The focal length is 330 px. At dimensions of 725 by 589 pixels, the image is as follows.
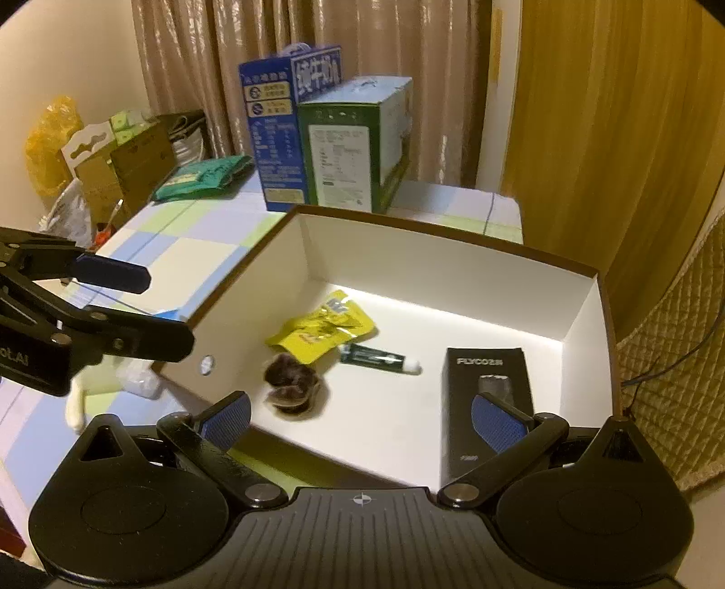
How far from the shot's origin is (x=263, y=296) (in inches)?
13.80

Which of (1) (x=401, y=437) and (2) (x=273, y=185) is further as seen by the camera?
(2) (x=273, y=185)

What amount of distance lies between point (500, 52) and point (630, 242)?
56.9cm

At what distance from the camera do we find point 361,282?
1.363ft

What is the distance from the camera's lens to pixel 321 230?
37.9 centimetres

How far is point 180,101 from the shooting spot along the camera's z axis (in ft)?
4.781

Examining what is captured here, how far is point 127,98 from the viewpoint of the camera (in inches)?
52.90

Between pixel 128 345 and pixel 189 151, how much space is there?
5.422 ft

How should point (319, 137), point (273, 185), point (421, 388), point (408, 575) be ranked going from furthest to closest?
1. point (273, 185)
2. point (319, 137)
3. point (421, 388)
4. point (408, 575)

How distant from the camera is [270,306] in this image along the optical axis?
0.370m

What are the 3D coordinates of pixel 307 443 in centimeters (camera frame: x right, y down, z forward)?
(-4.9, 12.1, 29.7)

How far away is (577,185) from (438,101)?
2.867 ft

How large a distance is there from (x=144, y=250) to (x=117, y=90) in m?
1.703

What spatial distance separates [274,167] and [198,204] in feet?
0.763

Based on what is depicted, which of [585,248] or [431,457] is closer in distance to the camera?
[431,457]

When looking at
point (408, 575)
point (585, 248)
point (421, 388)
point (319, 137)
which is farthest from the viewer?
point (585, 248)

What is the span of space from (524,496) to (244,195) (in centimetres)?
69.7

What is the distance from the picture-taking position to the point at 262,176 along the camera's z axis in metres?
0.527

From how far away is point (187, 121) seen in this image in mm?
1284

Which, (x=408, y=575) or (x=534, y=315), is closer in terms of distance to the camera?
(x=408, y=575)

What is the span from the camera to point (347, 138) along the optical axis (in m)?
0.438

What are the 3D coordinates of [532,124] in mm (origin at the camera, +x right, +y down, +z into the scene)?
(302, -331, 469)

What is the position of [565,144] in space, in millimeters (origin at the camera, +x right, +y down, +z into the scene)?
(369, -303, 469)
